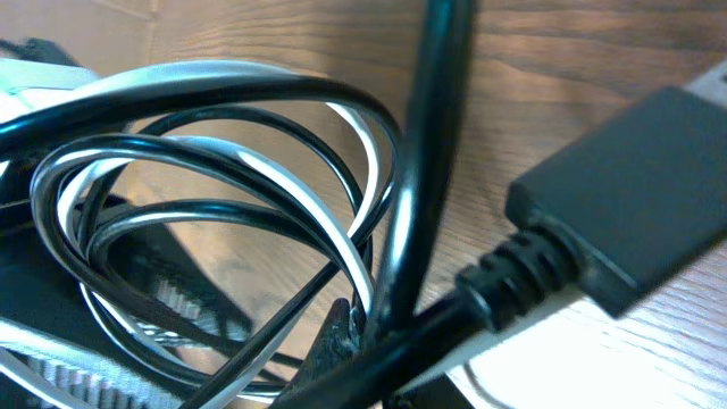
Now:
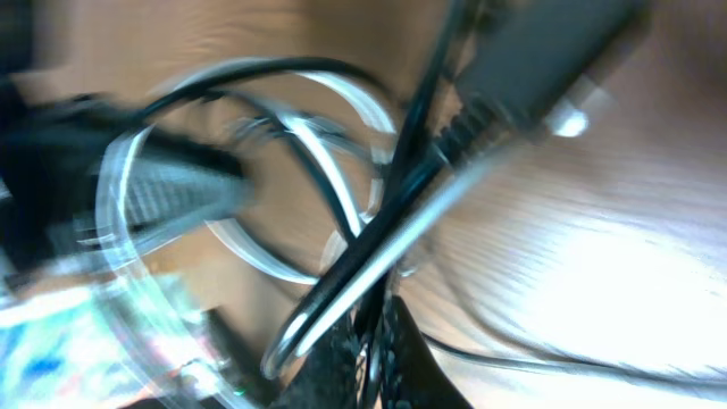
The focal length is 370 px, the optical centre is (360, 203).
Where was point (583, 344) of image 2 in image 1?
out of view
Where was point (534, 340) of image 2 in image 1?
out of view
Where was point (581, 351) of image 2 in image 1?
out of view
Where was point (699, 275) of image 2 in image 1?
out of view
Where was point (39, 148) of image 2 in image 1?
moved
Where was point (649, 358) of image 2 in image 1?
out of view
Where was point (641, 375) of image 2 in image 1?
out of view
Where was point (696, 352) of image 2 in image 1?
out of view
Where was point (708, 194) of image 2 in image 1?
out of view
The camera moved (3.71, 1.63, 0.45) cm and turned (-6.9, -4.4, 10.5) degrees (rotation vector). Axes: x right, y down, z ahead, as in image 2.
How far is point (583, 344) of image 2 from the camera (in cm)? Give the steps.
In image 1: out of view, so can't triangulate
Depth ≈ 14.7 cm
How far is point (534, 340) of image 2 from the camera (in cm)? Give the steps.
In image 1: out of view, so can't triangulate
Depth ≈ 16.3 cm
